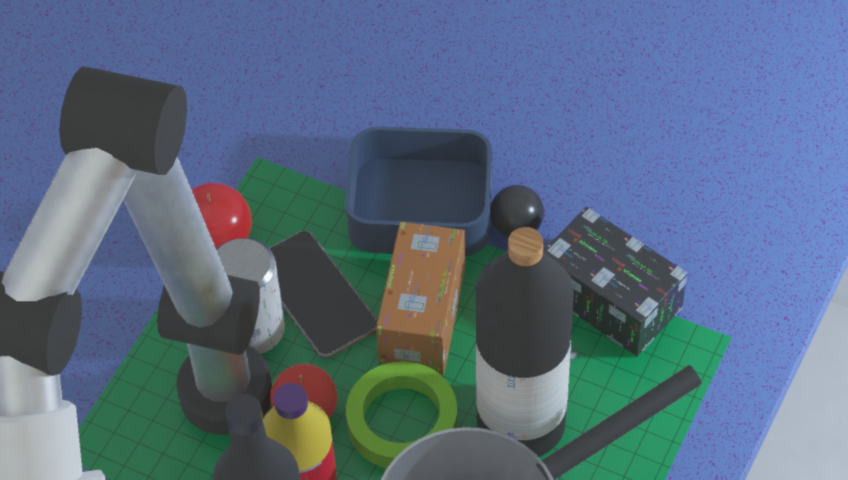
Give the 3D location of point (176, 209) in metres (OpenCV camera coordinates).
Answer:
(-0.202, -0.025, 1.709)

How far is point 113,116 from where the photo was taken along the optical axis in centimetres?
157.2

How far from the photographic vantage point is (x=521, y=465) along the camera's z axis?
6.452ft

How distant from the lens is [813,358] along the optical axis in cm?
287.7

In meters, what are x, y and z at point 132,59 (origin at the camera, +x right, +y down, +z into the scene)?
(-0.327, -0.202, 2.344)

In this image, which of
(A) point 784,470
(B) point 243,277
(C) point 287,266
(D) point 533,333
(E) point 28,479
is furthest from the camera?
(A) point 784,470

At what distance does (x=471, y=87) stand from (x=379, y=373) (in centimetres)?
39.5

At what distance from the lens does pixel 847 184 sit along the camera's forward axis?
2.220 metres

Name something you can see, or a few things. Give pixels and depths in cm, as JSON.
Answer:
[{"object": "bottle", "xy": [302, 432], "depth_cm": 188.1}, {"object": "box", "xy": [618, 280], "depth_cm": 207.7}]

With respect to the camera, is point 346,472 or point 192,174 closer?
point 346,472

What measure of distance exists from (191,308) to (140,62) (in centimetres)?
53.7

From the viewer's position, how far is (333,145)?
7.438 feet

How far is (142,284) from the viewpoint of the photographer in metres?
2.170

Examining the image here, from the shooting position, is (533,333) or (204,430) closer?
(533,333)

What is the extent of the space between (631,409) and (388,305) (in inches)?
10.77

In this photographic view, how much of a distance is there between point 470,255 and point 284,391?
14.79 inches

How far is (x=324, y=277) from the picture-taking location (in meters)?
2.158

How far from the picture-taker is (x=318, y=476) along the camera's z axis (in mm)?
1931
